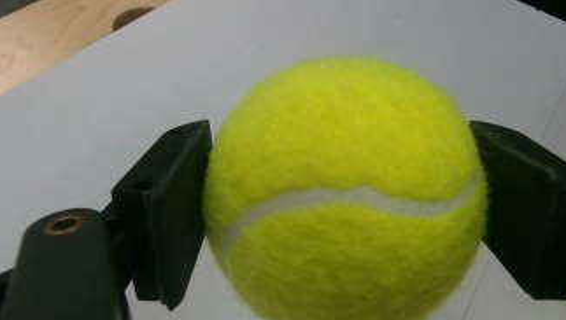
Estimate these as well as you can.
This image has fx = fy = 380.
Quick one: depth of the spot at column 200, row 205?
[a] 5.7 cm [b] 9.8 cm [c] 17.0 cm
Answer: b
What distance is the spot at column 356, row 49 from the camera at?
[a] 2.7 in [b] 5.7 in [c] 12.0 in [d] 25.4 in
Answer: c
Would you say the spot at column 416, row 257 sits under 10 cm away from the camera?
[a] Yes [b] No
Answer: a
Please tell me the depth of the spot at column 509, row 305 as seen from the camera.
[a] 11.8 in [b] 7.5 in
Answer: b
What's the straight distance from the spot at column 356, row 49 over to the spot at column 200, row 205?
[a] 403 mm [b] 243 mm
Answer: b
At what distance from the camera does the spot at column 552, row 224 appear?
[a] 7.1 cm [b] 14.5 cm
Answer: a
